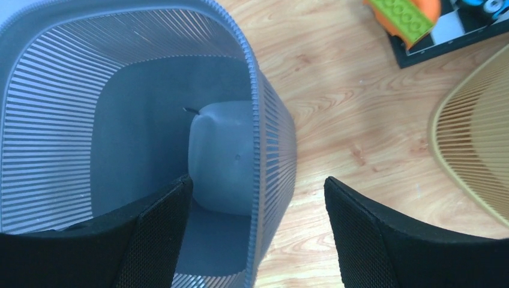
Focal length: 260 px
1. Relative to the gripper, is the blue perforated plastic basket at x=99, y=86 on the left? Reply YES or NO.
YES
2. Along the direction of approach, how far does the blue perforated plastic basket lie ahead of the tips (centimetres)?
15.1
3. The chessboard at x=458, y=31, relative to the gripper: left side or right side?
right
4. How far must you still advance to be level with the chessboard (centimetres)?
26.9
